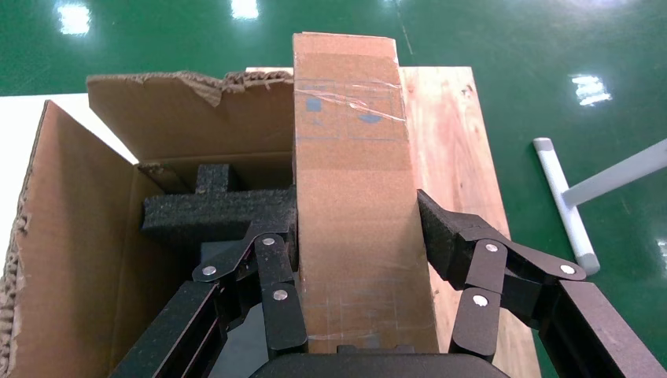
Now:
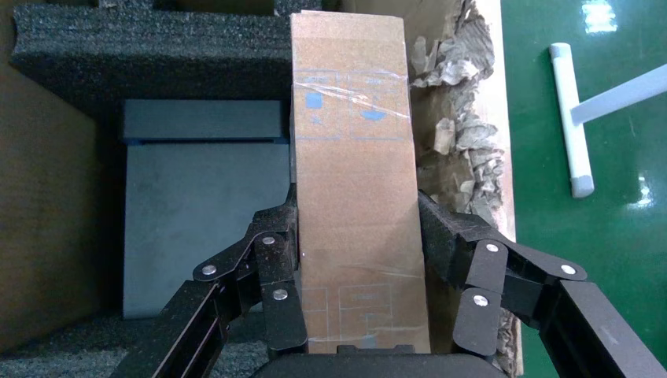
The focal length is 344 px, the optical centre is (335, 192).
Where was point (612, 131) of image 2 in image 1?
[606, 211]
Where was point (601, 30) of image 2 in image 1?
[576, 123]
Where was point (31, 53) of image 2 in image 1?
[155, 226]
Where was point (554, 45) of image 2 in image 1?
[536, 139]
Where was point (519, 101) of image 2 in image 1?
[513, 190]
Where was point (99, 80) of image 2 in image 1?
[188, 235]
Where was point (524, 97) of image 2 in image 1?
[517, 186]
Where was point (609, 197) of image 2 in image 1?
[617, 273]
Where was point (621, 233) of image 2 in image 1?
[639, 309]
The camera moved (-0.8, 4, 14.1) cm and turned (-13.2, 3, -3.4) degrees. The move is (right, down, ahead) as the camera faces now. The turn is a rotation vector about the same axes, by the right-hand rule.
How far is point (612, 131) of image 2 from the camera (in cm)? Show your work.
Same point in image 1: (606, 211)
Lens distortion: small
With the camera's turn undone = (606, 211) rotated by (13.2, -3, 3.4) degrees = (581, 147)
Disparity in x = 581 - 612 = -31 px
Pixels from centre = 581 - 335 = 246 px
Depth = (focal length · move right - pixels from centre · move ahead) / disparity = (344 · (-0.8) - 246 · 14.1) / (-31) = (-275.2 - 3468.6) / (-31) = -3743.8 / (-31) = 120.8 cm
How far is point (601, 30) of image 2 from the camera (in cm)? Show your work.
Same point in image 1: (576, 123)
Lens distortion: small
With the camera's turn undone = (576, 123) rotated by (13.2, -3, 3.4) degrees = (572, 54)
Disparity in x = 572 - 601 = -29 px
Pixels from centre = 572 - 335 = 237 px
Depth = (focal length · move right - pixels from centre · move ahead) / disparity = (344 · (-0.8) - 237 · 14.1) / (-29) = (-275.2 - 3341.7) / (-29) = -3616.9 / (-29) = 124.7 cm
